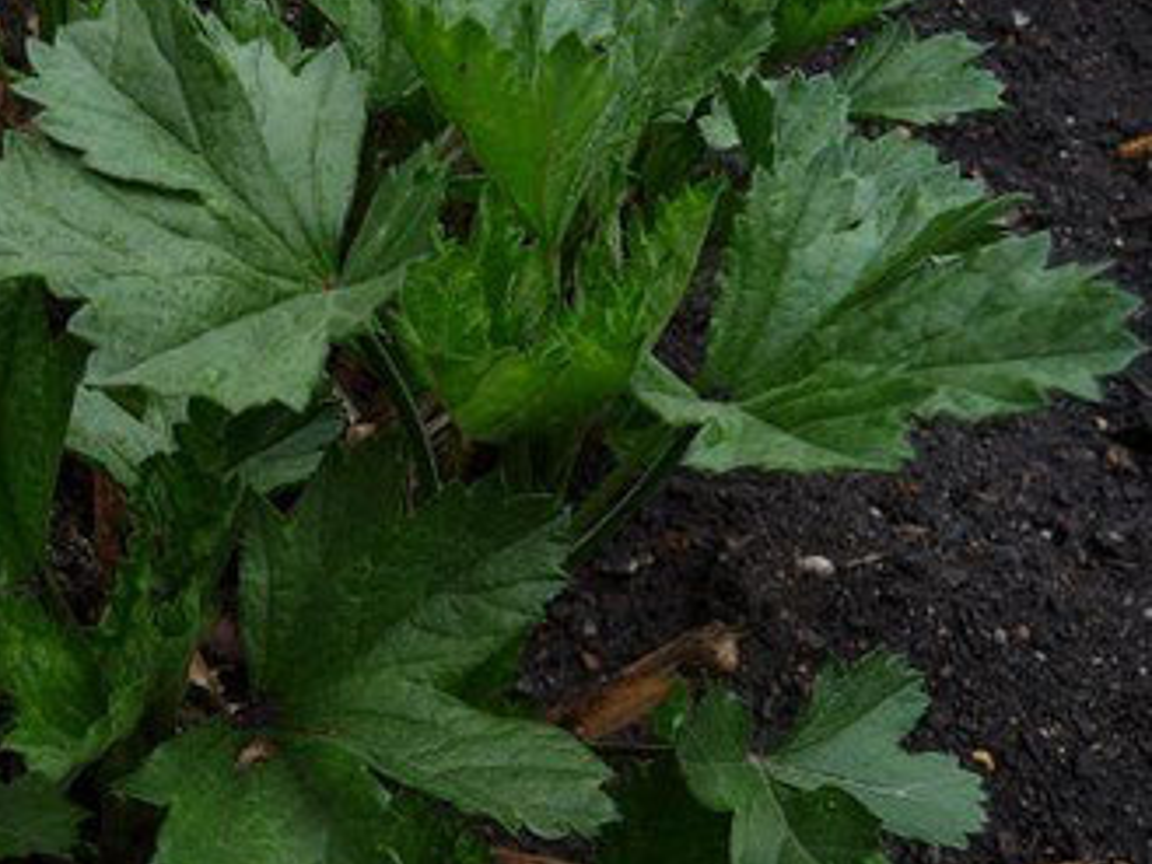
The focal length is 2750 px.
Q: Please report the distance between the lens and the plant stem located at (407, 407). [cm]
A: 60.4 centimeters
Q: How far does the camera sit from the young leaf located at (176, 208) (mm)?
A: 565 millimeters
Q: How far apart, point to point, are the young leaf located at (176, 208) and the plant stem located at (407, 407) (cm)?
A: 7.4 centimeters
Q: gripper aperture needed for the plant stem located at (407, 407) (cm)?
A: 0.4 centimeters
